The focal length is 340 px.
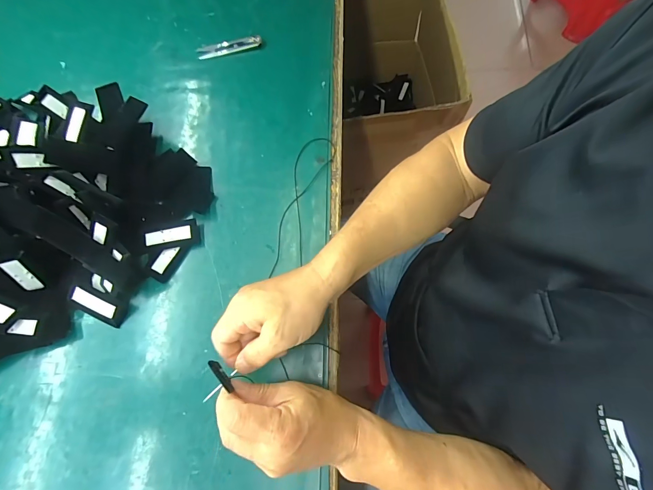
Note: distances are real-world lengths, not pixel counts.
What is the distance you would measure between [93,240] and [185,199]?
115 millimetres

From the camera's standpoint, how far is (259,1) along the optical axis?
0.549 meters

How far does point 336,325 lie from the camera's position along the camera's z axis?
15.30 inches

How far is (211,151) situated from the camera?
469 millimetres

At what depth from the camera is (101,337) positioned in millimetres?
400

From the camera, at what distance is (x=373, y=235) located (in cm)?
34.1

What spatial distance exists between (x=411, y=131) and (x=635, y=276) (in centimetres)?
66.8

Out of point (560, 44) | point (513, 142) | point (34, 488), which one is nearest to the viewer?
point (513, 142)

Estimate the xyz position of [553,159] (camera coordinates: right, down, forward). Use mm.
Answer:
(154, -57, 227)

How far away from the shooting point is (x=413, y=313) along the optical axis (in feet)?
1.479

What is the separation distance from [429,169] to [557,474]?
272 mm

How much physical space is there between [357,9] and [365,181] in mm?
470

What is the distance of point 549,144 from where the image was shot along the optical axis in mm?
231

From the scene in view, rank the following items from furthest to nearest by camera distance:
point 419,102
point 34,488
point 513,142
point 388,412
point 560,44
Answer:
point 560,44, point 419,102, point 388,412, point 34,488, point 513,142

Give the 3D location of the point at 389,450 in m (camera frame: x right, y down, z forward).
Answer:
(0.057, 0.186, 0.304)

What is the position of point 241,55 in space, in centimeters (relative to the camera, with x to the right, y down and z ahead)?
(-13.1, -29.1, 51.6)

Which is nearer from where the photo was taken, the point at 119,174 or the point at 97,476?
the point at 97,476

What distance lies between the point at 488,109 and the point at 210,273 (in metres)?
0.366

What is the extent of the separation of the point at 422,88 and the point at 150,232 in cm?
106.9

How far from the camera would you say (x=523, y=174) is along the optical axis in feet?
0.828

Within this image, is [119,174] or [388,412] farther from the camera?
[388,412]

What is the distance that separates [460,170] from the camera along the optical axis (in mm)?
361

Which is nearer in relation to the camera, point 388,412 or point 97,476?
point 97,476
